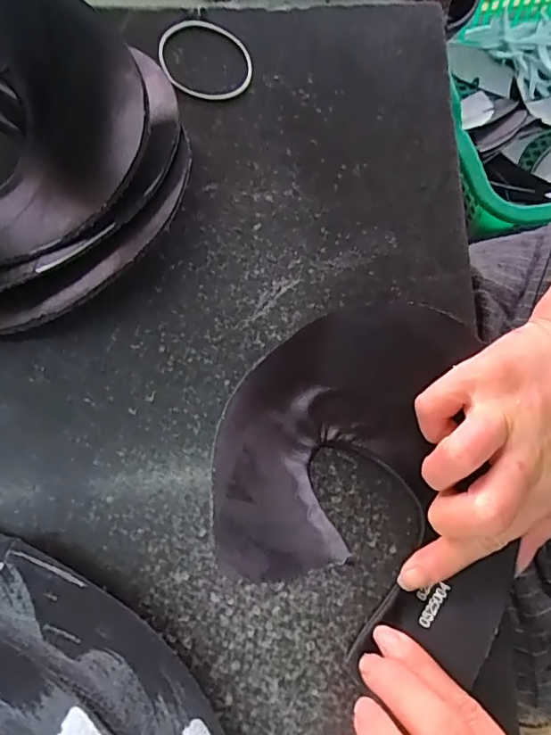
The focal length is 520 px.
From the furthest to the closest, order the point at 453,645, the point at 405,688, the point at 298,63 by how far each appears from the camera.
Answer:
the point at 298,63 → the point at 453,645 → the point at 405,688

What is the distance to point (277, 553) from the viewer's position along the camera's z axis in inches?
6.63

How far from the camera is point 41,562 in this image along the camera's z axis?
22.7cm

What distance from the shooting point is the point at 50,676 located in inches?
8.20

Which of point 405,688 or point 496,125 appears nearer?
point 405,688

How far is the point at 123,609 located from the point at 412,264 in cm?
22.0

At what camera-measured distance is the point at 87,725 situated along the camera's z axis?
0.662 ft

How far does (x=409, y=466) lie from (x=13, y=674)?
0.624 ft

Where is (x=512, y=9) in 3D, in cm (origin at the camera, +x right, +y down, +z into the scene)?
(31.9, -48.2, 69.4)

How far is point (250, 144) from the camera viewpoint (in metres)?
0.291

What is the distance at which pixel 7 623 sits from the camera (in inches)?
8.51

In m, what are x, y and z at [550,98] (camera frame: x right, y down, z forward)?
(0.361, -0.353, 0.678)

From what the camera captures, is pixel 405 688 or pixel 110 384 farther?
pixel 110 384

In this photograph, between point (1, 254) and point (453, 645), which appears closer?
point (453, 645)

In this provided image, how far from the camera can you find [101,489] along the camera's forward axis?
252mm

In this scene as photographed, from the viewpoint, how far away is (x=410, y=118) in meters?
0.297

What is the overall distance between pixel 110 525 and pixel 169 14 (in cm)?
29.3

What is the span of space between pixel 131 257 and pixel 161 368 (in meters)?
0.058

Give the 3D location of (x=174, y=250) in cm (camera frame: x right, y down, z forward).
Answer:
(-5.4, -6.3, 27.8)

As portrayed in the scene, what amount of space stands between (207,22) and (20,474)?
0.910ft

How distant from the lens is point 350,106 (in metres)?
0.298

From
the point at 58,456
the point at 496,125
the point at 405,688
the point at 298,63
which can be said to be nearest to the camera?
the point at 405,688

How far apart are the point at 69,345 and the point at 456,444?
0.633 ft
